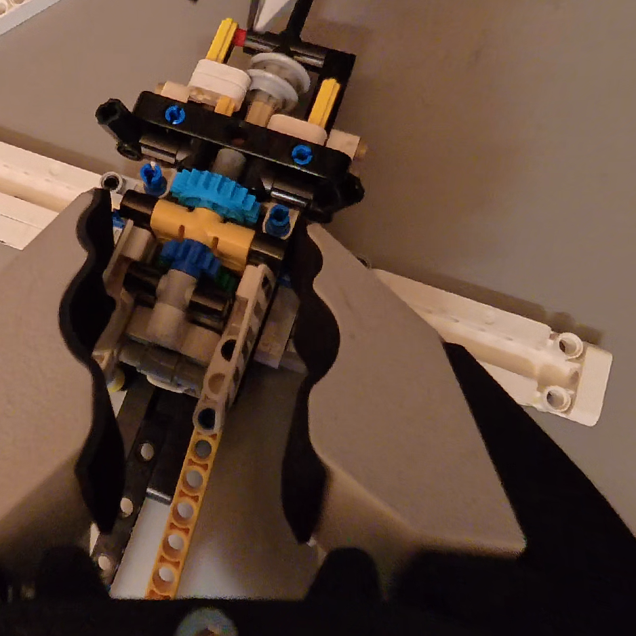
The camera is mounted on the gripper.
By what amount is the yellow beam seen at (185, 508) deeper than the brick model seen at (220, 184)?

2.6 cm behind.

How far away from the viewer does pixel (116, 535) sit?

Close to 15.7 cm.

Need depth of pixel (405, 194) from the camera.

Roughly 18.4 cm from the viewpoint.

If I drew a straight line from pixel (459, 82) to the yellow beam seen at (185, 508), how long would it be?

It comes to 15.8 cm.

How far off is pixel (459, 82) from whoever took this picture?

About 18.7 cm.

distance from camera to pixel (356, 286)?

Close to 10.8 cm.

